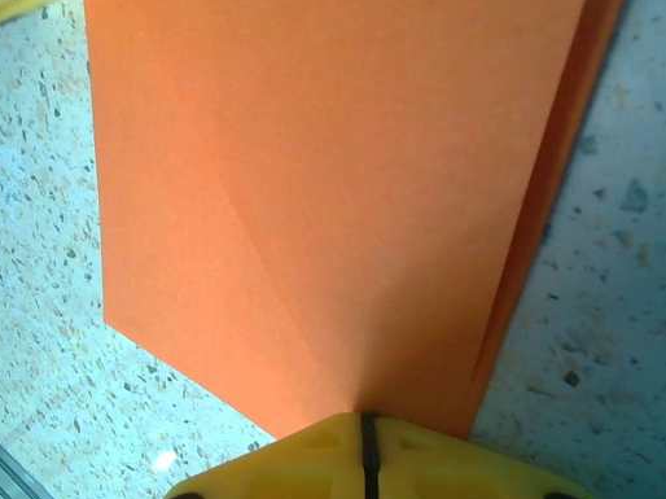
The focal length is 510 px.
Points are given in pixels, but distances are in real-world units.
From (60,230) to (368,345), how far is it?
0.316 feet

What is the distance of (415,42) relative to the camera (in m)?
0.063

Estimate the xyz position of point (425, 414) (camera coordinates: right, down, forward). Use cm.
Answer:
(1.5, 2.7, 8.3)

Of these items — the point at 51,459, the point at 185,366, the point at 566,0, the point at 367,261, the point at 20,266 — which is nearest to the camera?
the point at 566,0

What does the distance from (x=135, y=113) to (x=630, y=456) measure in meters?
0.103

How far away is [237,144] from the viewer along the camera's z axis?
0.088 metres

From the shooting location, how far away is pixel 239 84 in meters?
0.083

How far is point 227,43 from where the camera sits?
0.082 meters

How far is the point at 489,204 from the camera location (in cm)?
6.4

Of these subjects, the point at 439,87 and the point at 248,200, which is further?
the point at 248,200

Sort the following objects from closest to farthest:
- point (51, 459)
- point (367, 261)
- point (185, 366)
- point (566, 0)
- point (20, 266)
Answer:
point (566, 0), point (367, 261), point (185, 366), point (20, 266), point (51, 459)

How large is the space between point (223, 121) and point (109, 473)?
141 mm

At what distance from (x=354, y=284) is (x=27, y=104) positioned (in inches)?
3.84

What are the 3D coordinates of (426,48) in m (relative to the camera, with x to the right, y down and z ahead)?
(0.012, -0.025, 0.062)

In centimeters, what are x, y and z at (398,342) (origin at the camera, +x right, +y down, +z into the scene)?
(1.1, 1.5, 8.1)

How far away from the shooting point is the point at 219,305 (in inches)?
4.18

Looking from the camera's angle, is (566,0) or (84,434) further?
(84,434)

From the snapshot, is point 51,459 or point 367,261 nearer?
point 367,261

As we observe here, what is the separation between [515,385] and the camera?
0.071 meters

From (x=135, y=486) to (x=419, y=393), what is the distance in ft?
0.409

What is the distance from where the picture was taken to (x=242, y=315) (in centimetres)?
10.3

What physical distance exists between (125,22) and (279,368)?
7.1 centimetres

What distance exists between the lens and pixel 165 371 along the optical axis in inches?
5.10
